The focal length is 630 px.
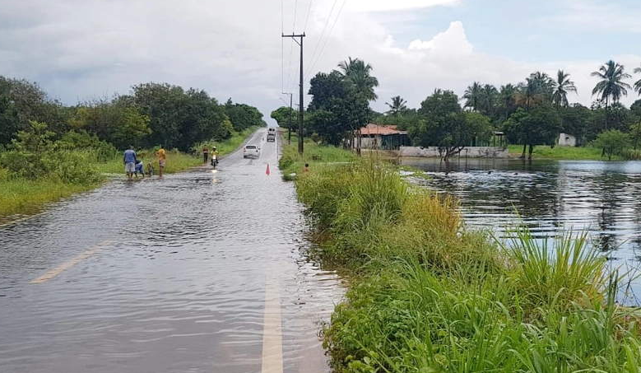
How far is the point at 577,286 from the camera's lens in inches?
234

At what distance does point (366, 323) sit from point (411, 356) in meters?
0.92

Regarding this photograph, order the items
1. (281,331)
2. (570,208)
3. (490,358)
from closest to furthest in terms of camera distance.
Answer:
(490,358) → (281,331) → (570,208)

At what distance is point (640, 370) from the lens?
136 inches

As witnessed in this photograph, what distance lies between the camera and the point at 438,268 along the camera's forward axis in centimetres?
752

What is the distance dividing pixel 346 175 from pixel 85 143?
34.3m

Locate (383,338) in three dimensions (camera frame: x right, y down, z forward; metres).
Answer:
(0.48, 1.17, 4.81)

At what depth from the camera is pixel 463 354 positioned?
12.7 feet

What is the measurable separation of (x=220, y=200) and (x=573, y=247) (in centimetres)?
1516

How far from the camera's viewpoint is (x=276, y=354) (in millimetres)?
5324

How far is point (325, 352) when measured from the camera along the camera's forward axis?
534 cm

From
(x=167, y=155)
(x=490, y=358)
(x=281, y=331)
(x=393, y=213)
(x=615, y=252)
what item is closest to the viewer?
(x=490, y=358)

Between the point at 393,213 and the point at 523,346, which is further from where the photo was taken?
the point at 393,213

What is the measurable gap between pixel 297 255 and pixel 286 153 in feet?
142

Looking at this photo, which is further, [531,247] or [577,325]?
[531,247]

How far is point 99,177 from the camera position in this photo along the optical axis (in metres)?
28.9

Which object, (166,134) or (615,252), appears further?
(166,134)

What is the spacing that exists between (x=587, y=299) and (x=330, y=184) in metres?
8.90

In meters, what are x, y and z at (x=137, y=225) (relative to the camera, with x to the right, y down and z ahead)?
(-4.05, 0.86, 14.03)

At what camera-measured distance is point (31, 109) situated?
46679 millimetres

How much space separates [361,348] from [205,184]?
2448cm

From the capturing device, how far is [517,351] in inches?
148

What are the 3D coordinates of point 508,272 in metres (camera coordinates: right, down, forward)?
(1.94, 0.89, 6.43)
